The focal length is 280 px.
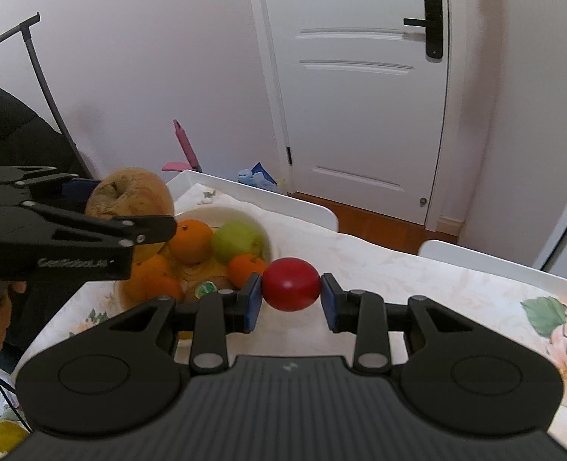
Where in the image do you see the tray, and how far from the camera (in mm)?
[274,202], 371 mm

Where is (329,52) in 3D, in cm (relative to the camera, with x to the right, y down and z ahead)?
(18.5, -71.9, 96.7)

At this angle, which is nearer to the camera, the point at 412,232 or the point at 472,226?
the point at 472,226

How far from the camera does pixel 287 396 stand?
0.05 m

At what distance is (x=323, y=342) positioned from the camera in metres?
0.25

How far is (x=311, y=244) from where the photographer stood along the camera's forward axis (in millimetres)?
335

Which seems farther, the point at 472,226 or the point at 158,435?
the point at 472,226

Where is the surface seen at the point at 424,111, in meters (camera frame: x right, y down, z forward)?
(0.551, -0.457, 0.923)

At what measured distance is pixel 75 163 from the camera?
0.55 meters

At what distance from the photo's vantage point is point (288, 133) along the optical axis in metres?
1.38

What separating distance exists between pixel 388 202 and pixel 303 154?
502mm

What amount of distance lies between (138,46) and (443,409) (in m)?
0.98

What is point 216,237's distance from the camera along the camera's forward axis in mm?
301

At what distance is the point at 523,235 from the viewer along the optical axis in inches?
13.54

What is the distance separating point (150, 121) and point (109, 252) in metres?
0.86

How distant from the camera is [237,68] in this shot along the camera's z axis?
1035mm

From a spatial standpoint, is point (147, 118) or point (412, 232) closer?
point (147, 118)

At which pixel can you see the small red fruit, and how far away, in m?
[292, 285], 0.131 m

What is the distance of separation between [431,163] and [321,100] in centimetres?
55.8

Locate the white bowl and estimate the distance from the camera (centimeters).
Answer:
(262, 230), 32.3 centimeters

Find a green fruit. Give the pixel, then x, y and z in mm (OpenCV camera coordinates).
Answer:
[235, 241], at (-50, 12, 291)
